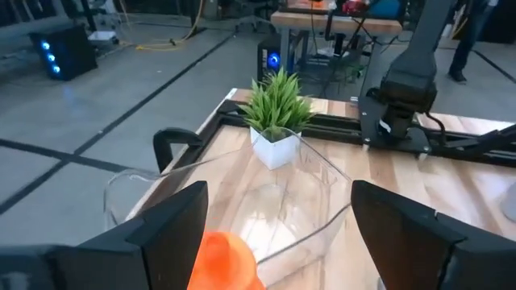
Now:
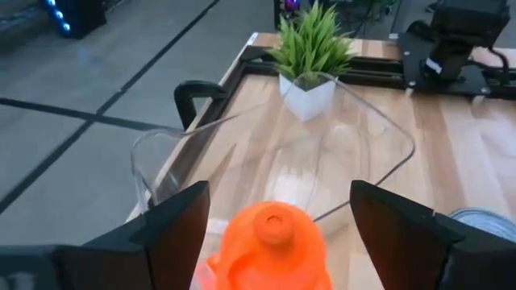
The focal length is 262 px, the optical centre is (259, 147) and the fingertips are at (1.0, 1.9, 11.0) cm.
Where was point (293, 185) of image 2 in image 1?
[256, 226]
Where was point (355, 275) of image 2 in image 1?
out of view
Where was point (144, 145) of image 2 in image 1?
[119, 184]
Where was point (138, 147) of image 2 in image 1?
[112, 184]
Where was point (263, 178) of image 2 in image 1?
[230, 219]
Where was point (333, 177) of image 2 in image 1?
[294, 220]
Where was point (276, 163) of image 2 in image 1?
[243, 205]
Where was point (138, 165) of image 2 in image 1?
[109, 203]
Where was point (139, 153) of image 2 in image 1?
[112, 191]
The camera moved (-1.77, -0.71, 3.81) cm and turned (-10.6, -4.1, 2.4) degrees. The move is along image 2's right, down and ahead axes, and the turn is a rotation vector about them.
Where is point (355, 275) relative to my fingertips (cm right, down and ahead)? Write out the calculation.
Match in image 1: out of view, so can't triangulate
Depth ≈ 26.9 cm
Right of the camera ≈ 10.0 cm
Down from the camera ≈ 13.2 cm
Offset = (right, down, depth) − fingertips = (10.0, 13.2, 26.9) − (1.0, 1.9, 11.0) = (9.0, 11.3, 15.9) cm
Between the fingers? no
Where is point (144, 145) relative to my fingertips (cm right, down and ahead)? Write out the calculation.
Match in image 1: (119, 184)
Lens distortion: small
Corrected for the turn = (119, 184) rotated by (10.6, 4.1, -2.4) degrees = (144, 140)
Disparity in y = 140 − 145 = -5 px, too small to triangulate
Depth ≈ 28.7 cm
Right of the camera = (x − centre x) × depth ÷ focal length = (144 − 259) × 28.7 ÷ 262 = -12.6 cm
Down from the camera = (y − centre y) × depth ÷ focal length = (145 − 147) × 28.7 ÷ 262 = -0.2 cm
Offset = (right, down, depth) − fingertips = (-12.6, -0.2, 28.7) − (1.0, 1.9, 11.0) = (-13.6, -2.1, 17.7) cm
Between the fingers? no
